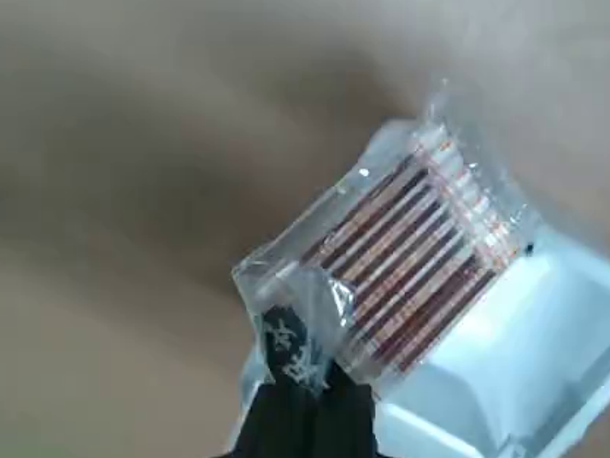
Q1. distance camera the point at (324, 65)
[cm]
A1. 32.7 centimetres or so.

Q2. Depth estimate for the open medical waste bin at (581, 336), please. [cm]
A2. That's 33.5 centimetres.

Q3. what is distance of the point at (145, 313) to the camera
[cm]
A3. Somewhere near 39.6 centimetres.

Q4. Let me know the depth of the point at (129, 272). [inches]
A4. 15.3 inches, roughly.

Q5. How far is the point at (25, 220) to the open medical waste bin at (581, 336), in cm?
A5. Around 36.4 centimetres.

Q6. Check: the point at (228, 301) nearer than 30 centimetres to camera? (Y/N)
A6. N.

